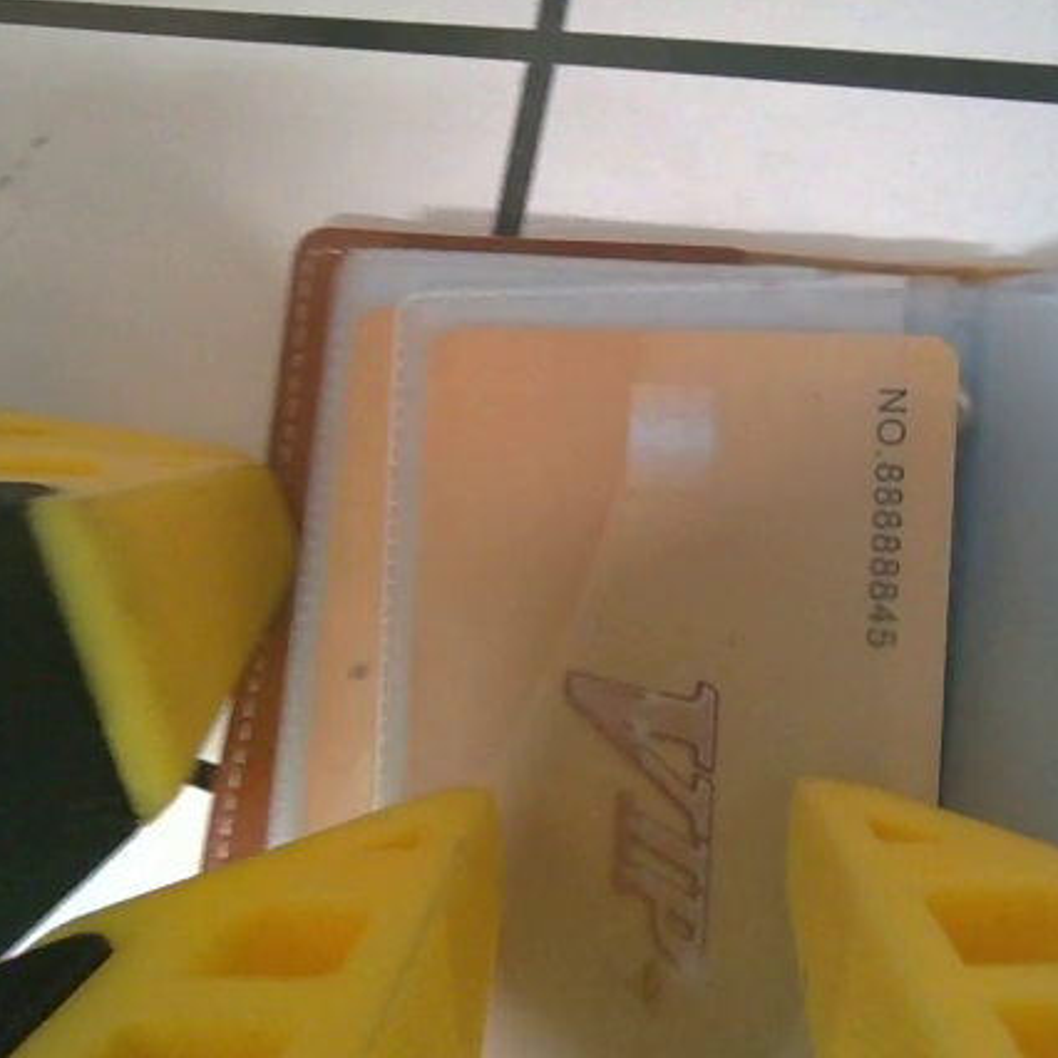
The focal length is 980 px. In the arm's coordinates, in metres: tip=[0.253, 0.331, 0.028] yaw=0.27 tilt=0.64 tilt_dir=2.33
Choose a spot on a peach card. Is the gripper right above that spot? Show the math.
Peach card: at (676, 537)
Spot straight below the gripper: (656, 826)
Offset right in the image: about 0.003 m
Offset up in the image: about 0.028 m
Image right, in the arm's axes = (cos(yaw), sin(yaw)) = (cos(0.27), sin(0.27)) = (0.964, 0.267)
Image up, in the arm's axes = (-sin(yaw), cos(yaw)) = (-0.267, 0.964)
Move = offset right * image right + offset up * image up = 0.003 * (0.964, 0.267) + 0.028 * (-0.267, 0.964) = (-0.005, 0.028) m
Target = tip + move = (0.253, 0.331) + (-0.005, 0.028) = (0.248, 0.359) m
Distance to move = sqrt((-0.005)^2 + 0.028^2) = 0.028 m
Lined up (within 0.02 m)? 0.028 >= 0.02, so no
